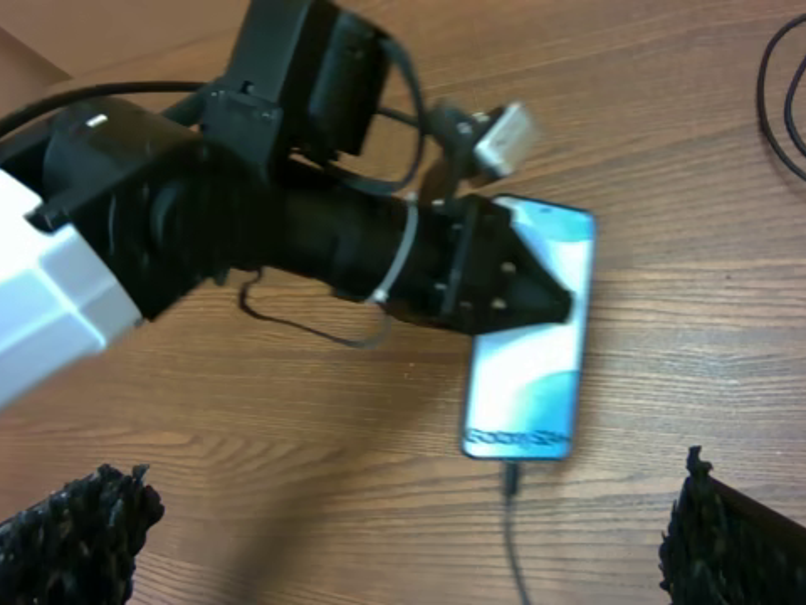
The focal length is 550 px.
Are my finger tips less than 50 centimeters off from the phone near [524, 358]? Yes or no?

Yes

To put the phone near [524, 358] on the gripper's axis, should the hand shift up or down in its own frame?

Down

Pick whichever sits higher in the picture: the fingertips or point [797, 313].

Point [797, 313]

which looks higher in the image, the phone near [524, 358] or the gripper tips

The phone near [524, 358]

